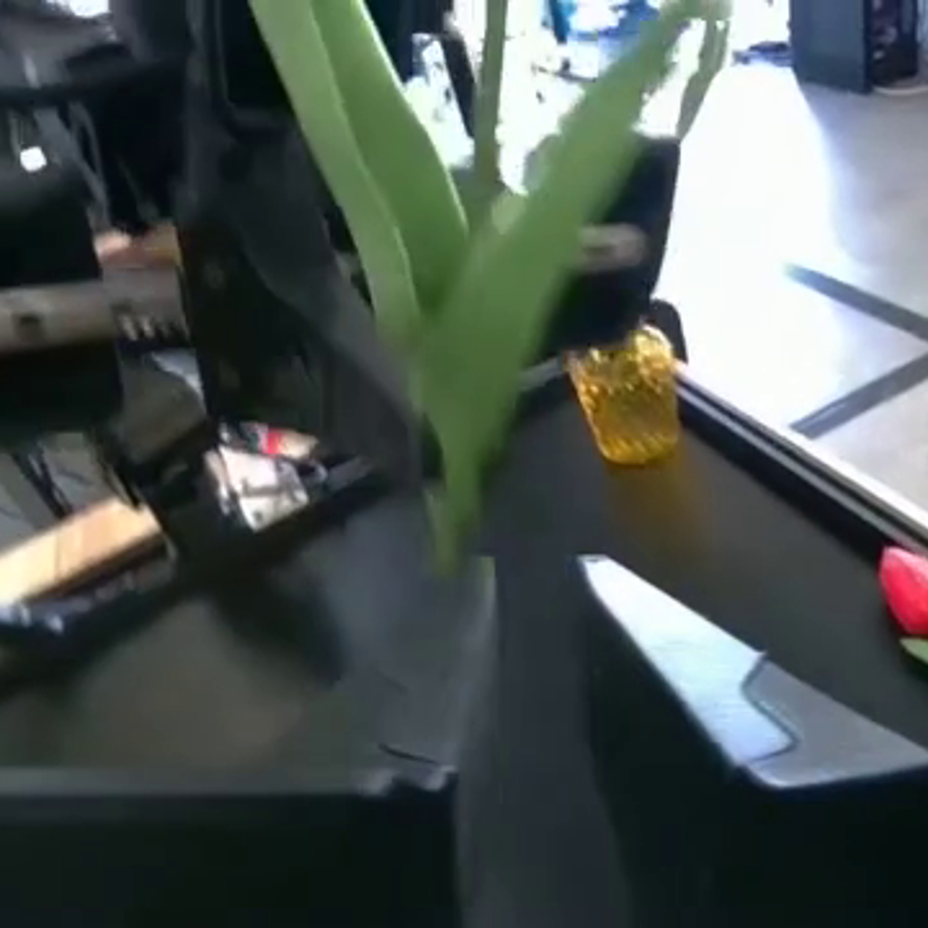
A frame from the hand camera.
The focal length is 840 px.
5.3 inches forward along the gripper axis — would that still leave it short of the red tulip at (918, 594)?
Yes
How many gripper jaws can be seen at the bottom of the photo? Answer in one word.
Two
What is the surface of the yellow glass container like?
It has a bumpy, textured surface that catches the light.
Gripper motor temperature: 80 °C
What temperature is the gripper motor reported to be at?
The gripper motor is at 80 °C.
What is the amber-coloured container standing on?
A black tabletop
